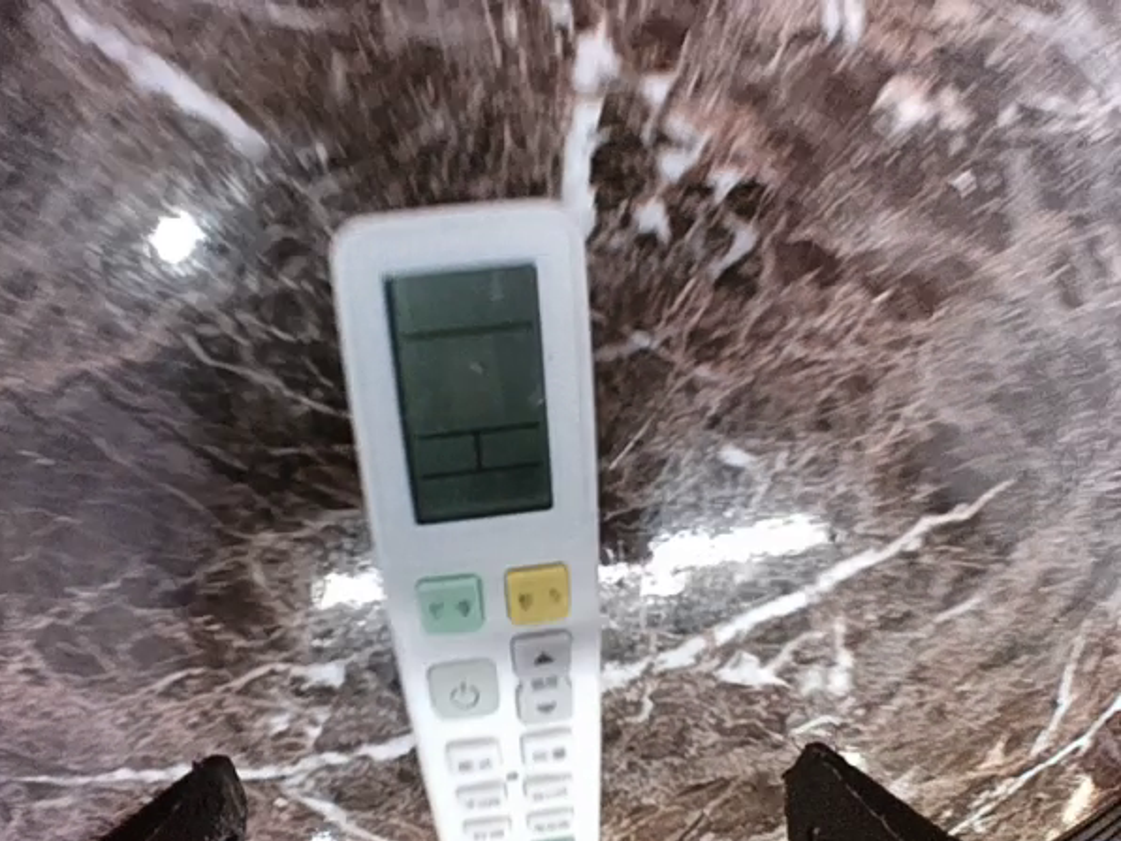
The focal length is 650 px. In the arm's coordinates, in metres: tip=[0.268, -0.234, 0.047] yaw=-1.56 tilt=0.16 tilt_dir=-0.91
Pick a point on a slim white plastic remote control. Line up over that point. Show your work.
Slim white plastic remote control: at (463, 301)
Where the gripper would land: (504, 721)
Offset right in the picture ≈ -0.004 m
Offset up in the picture ≈ 0.073 m
Picture right, in the arm's axes = (cos(yaw), sin(yaw)) = (cos(-1.56), sin(-1.56)) = (0.011, -1.000)
Picture up, in the arm's axes = (-sin(yaw), cos(yaw)) = (1.000, 0.011)
Move = offset right × picture right + offset up × picture up = -0.004 × (0.011, -1.000) + 0.073 × (1.000, 0.011) = (0.073, 0.005) m
Target = tip + move = (0.268, -0.234) + (0.073, 0.005) = (0.341, -0.229) m
Distance to move = √(0.073² + 0.005²) = 0.073 m
Lined up to begin with (within 0.02 m)? 0.073 ≥ 0.02, so no
